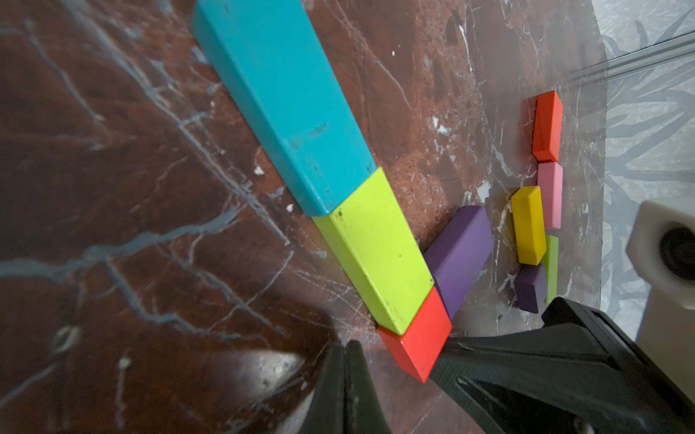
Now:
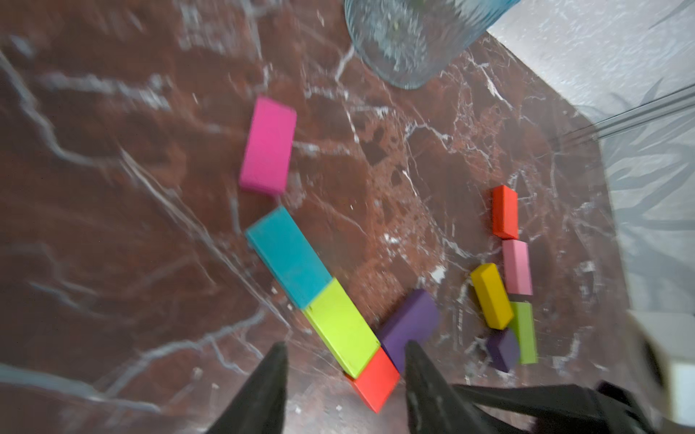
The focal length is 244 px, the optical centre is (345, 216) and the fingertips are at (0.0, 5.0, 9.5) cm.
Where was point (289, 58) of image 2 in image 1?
out of view
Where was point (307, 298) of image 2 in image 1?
[335, 193]
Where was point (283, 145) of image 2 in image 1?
out of view
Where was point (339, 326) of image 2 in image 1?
[381, 250]
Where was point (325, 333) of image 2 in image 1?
[362, 262]
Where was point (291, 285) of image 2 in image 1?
[305, 164]
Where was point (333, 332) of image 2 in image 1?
[373, 260]
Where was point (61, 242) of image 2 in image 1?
out of view
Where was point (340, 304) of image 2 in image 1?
[384, 213]
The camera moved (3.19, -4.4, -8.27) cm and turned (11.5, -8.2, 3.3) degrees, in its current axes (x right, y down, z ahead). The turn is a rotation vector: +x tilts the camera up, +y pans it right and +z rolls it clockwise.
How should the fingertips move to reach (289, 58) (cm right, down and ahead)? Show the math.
Same point in image 1: out of view, so can't triangulate
Depth by eye ≈ 20.5 cm
Right of the camera ≈ -4.8 cm
Down from the camera ≈ -12.5 cm
From the fingertips = (right, down, depth) - fingertips = (-4.8, -12.5, 20.5) - (0.0, 5.0, 9.5) = (-4.8, -17.5, 11.0) cm
Between the fingers? no
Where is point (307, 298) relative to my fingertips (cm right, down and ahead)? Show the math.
Same point in image 1: (335, 193)
Lens distortion: small, but non-square pixels can throw off triangulation
Depth by eye ≈ 16.2 cm
Right of the camera ≈ -2.5 cm
Down from the camera ≈ 5.1 cm
From the fingertips = (right, down, depth) - fingertips = (-2.5, 5.1, 16.2) - (0.0, 5.0, 9.5) = (-2.5, 0.1, 6.7) cm
Between the fingers? no
